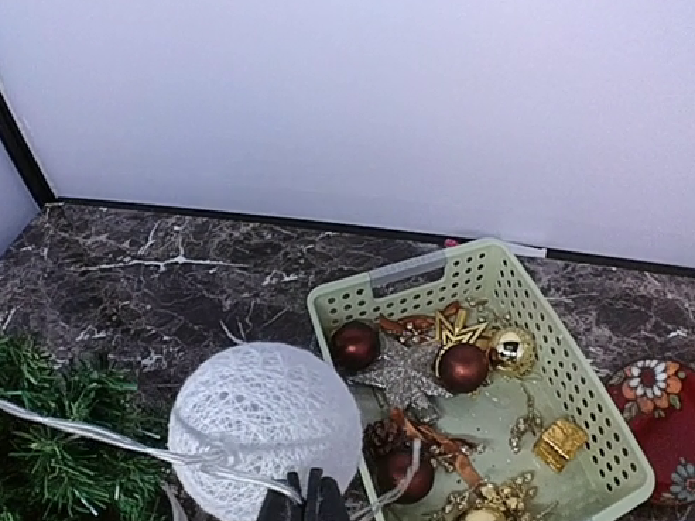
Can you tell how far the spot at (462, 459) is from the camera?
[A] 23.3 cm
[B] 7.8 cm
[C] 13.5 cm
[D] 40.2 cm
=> D
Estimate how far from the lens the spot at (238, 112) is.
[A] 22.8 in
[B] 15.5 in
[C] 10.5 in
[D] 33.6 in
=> A
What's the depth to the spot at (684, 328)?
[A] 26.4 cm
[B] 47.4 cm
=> B
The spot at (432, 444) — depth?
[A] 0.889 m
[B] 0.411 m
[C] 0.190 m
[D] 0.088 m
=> B
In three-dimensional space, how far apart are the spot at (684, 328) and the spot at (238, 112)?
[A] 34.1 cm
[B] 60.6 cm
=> B
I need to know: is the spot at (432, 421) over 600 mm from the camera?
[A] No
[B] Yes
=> A
